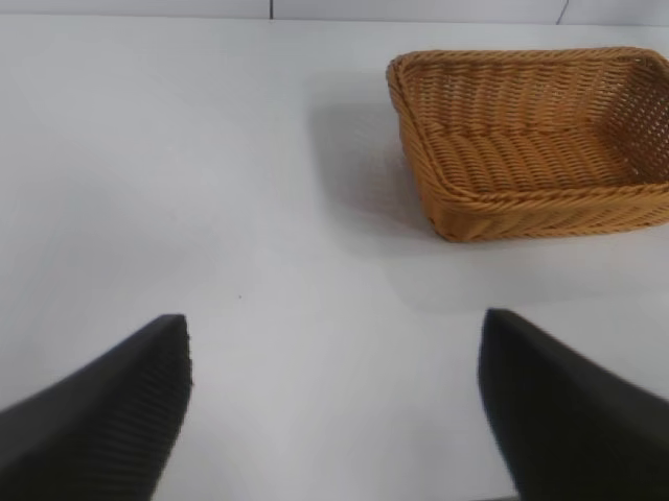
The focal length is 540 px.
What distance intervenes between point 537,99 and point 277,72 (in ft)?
0.908

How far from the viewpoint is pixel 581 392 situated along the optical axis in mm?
82

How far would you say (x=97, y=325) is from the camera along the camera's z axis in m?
0.389

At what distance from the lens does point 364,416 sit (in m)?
0.369

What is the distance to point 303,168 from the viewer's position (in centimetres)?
51.2

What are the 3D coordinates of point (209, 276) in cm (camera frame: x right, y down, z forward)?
(-10.4, 3.1, 42.5)

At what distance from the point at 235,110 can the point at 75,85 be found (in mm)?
162

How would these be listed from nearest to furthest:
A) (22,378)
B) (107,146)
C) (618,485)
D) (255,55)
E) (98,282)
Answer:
1. (618,485)
2. (22,378)
3. (98,282)
4. (107,146)
5. (255,55)

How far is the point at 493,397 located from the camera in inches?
4.54

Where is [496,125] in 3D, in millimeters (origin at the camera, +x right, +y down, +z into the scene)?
(158, -113, 553)

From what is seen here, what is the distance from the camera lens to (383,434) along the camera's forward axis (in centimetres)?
36.3

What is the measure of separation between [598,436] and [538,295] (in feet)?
1.295

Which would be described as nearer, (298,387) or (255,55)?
(298,387)

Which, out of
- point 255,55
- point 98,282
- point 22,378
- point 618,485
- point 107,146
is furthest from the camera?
point 255,55

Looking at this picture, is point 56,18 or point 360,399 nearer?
point 360,399

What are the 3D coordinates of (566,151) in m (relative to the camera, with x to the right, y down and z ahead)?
(0.225, -0.085, 0.543)

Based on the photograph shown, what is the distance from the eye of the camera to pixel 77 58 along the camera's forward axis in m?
0.576

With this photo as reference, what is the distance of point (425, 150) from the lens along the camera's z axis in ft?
1.386

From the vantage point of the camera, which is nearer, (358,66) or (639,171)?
(639,171)

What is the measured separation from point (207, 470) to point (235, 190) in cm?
23.9

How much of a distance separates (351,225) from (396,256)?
0.049 meters

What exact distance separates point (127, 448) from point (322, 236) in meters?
0.374

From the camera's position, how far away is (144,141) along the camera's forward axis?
511mm
